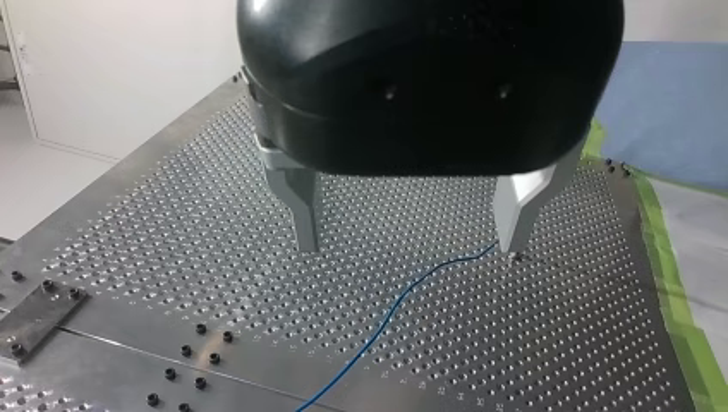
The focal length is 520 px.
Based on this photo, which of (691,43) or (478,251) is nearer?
(478,251)

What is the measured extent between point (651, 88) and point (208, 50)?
124.7cm

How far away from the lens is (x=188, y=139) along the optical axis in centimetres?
85.3

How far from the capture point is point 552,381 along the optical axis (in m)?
0.567

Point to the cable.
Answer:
(399,301)

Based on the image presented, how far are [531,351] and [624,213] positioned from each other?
0.410m

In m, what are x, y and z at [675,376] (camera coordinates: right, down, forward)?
(0.350, 0.177, 0.600)

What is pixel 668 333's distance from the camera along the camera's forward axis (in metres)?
0.657

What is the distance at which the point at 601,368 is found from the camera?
59.4cm

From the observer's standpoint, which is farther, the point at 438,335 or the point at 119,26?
the point at 119,26

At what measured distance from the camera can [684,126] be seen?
120.6cm

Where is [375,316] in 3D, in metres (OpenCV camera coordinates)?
(0.006, 0.109, 0.602)

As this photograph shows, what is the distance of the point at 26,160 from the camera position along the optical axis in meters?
1.970

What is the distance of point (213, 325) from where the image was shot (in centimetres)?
55.4

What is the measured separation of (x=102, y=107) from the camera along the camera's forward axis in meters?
1.854

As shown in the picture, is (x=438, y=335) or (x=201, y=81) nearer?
(x=438, y=335)

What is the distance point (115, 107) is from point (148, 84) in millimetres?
187

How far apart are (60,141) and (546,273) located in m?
1.942
